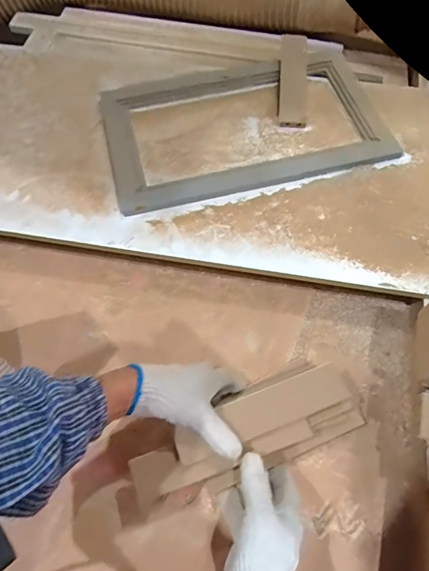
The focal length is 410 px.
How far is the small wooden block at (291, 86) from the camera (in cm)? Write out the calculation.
Opposite edges: (293, 35), (291, 127)
True span ≈ 15.7 cm
Span in the image = √((293 − 291)² + (127 − 35)²) = 92 px
Distance from the camera = focal length × true span / span in the image = 410 × 15.7 / 92 = 70.0 cm
